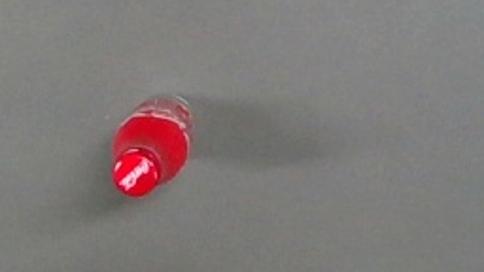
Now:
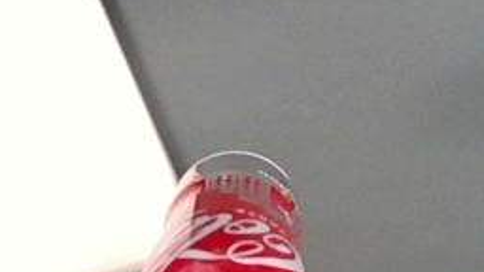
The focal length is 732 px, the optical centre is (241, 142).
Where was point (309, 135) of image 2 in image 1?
[16, 42]
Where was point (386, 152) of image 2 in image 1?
[81, 64]
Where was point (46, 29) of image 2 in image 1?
out of view
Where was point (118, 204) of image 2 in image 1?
out of view
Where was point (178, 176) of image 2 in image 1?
out of view
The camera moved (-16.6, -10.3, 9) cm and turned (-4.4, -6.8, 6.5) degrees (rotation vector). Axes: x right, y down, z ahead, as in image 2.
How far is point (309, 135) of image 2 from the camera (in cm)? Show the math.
In image 1: (16, 42)
Lens distortion: small
With the camera's turn undone = (16, 42) rotated by (4.4, 6.8, -6.5) degrees = (93, 9)
Shift in x = 93 − 309 = -216 px
Pixels from centre = 93 − 241 = -148 px
Depth = (focal length × move right − pixels from centre × move ahead) ÷ shift = (732 × (-16.6) − (-148) × 9) ÷ (-216) = (-12151.2 − (-1332)) ÷ (-216) = -10819.2 ÷ (-216) = 50.1 cm
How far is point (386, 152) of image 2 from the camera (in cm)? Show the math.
In image 1: (81, 64)
Lens distortion: small
With the camera's turn undone = (81, 64) rotated by (4.4, 6.8, -6.5) degrees = (158, 22)
Shift in x = 158 − 386 = -228 px
Pixels from centre = 158 − 241 = -83 px
Depth = (focal length × move right − pixels from centre × move ahead) ÷ shift = (732 × (-16.6) − (-83) × 9) ÷ (-228) = (-12151.2 − (-747)) ÷ (-228) = -11404.2 ÷ (-228) = 50.0 cm
